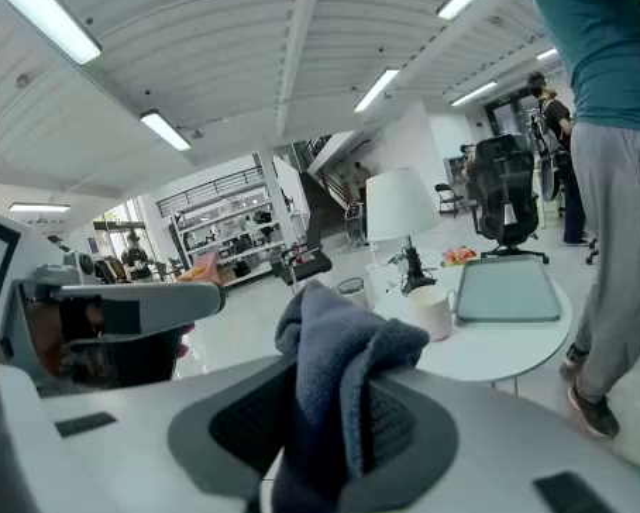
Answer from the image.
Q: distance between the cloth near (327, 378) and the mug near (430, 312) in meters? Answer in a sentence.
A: I get 0.38 meters.
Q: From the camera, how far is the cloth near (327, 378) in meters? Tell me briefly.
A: 0.08 meters or so.
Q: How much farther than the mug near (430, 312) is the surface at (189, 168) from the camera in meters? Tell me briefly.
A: 3.30 meters, approximately.
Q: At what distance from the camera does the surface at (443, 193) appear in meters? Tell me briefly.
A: About 4.39 meters.
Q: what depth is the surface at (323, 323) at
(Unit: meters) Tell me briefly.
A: About 0.10 meters from the camera.
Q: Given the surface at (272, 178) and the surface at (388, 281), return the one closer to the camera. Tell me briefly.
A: Looks like the surface at (388, 281).
